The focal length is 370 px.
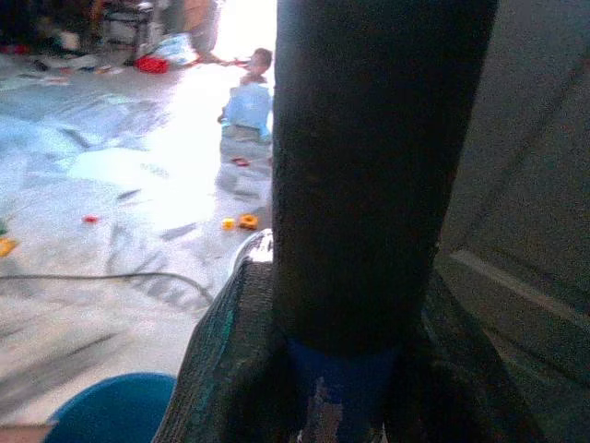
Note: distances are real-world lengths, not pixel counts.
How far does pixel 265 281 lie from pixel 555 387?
1.960 ft

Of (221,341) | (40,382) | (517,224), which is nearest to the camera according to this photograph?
(221,341)

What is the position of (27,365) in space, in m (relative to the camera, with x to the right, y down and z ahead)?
(-0.570, 0.314, 0.799)

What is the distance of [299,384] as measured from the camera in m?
0.063

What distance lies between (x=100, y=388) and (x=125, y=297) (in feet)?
1.507

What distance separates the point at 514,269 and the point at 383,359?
19.35 inches

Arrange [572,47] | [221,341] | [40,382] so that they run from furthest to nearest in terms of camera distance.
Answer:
[40,382], [572,47], [221,341]

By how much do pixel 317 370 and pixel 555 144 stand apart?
458mm

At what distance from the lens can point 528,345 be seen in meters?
0.498

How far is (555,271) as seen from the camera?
453 mm

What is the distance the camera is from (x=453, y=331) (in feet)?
0.203

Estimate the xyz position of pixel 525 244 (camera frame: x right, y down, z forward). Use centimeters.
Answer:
(28.3, 3.3, 45.8)

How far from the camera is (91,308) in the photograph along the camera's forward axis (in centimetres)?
93.4

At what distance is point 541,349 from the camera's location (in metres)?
0.490

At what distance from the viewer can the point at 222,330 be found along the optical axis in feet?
0.198

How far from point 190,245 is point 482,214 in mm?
960

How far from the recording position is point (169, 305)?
1006mm

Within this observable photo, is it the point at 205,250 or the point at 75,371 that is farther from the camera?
the point at 205,250

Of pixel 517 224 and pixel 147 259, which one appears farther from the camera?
pixel 147 259

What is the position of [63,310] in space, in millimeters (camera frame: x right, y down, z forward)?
(-565, 227, 911)

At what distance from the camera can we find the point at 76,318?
0.903 meters

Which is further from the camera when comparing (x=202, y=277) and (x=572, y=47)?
(x=202, y=277)
